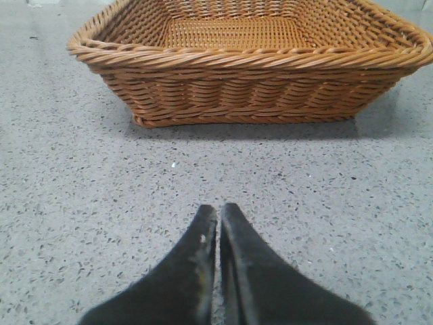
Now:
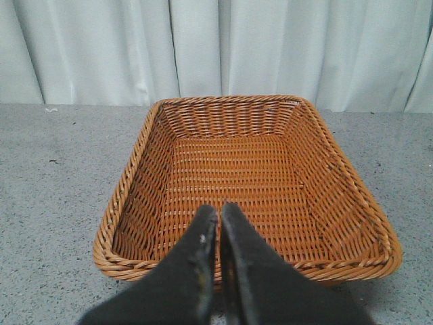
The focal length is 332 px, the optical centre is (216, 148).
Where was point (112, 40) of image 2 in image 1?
out of view
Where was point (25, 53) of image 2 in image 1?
out of view
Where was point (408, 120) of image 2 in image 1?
[428, 15]
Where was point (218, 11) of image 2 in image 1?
out of view
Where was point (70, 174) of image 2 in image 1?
[51, 46]
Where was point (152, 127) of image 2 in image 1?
out of view
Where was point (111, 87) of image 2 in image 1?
out of view
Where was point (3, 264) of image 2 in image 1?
out of view
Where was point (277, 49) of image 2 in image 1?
out of view
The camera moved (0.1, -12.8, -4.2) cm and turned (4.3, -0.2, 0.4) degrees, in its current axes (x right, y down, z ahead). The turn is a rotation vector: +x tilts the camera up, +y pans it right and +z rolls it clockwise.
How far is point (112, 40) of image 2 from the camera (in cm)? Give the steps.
Match in image 1: out of view, so can't triangulate
Depth ≈ 60.9 cm
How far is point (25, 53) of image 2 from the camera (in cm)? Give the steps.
Match in image 1: out of view, so can't triangulate
Depth ≈ 63.6 cm
